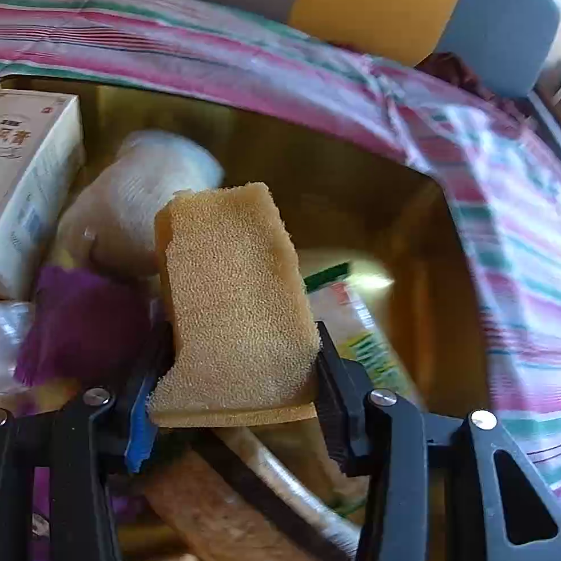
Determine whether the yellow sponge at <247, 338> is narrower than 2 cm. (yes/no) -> no
